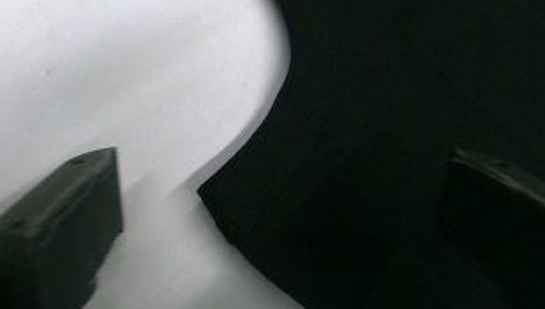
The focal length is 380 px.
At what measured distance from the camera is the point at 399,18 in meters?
0.153

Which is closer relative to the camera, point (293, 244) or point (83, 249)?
point (83, 249)

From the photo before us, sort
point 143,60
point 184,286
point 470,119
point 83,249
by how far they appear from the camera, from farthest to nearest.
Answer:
point 470,119
point 143,60
point 184,286
point 83,249

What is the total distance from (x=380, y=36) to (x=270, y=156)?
0.224 feet

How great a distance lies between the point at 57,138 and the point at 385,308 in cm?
10.6

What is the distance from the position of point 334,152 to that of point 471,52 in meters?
0.080

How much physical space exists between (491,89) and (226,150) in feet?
0.350

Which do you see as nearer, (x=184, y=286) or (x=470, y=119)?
(x=184, y=286)

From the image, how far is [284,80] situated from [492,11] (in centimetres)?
10.7

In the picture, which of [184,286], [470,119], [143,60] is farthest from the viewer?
[470,119]

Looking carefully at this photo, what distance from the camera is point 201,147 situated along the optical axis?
0.117 metres

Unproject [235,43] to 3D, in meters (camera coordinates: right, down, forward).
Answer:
(-0.013, -0.039, 0.134)

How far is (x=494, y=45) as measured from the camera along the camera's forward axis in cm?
16.2

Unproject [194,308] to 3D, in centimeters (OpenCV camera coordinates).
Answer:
(-2.1, 4.1, 10.1)

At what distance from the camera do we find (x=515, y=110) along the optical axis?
0.496ft

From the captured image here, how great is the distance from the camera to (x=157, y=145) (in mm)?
114

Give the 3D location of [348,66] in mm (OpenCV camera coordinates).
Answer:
(27, -32, 138)

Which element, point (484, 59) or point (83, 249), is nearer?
point (83, 249)

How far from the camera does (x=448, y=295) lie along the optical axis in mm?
118

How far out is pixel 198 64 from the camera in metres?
0.127

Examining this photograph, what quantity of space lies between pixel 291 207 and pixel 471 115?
0.080 m

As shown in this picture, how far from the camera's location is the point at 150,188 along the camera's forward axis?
10.9cm

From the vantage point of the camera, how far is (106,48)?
12.1cm
